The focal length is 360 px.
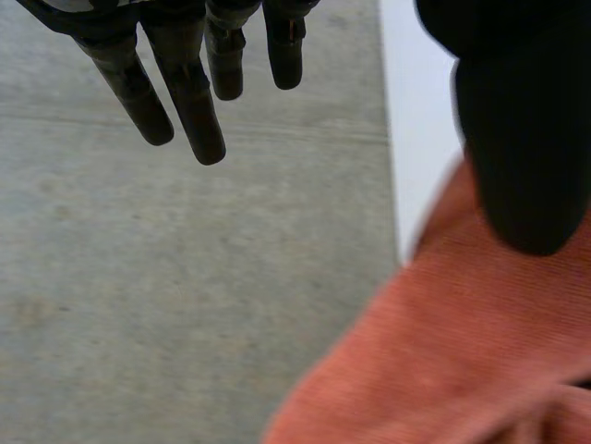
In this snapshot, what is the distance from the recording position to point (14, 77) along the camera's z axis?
0.482 metres

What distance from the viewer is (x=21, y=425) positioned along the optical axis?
0.352 meters

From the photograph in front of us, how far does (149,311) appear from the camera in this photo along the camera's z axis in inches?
15.62

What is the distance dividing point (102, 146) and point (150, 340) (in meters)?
0.252

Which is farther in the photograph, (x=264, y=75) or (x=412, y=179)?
(x=264, y=75)

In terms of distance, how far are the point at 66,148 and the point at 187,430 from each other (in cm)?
36.5

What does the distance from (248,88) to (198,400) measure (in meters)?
0.400

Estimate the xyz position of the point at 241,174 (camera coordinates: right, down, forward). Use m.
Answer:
(-0.070, -0.065, 0.464)

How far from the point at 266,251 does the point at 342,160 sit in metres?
0.160

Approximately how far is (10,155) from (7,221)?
0.288 ft

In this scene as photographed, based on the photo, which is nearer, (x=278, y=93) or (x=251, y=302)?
(x=251, y=302)

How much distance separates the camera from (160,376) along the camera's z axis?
37.7cm

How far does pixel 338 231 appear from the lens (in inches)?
17.67

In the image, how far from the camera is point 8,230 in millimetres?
411

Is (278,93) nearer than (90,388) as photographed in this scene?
No

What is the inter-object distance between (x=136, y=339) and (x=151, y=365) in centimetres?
3.2

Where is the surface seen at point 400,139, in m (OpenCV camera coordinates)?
(0.132, -0.109, 0.458)

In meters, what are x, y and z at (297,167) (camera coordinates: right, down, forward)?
(0.002, -0.075, 0.474)

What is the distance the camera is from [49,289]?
0.394 meters

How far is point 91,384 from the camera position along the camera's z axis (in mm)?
369

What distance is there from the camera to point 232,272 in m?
0.420
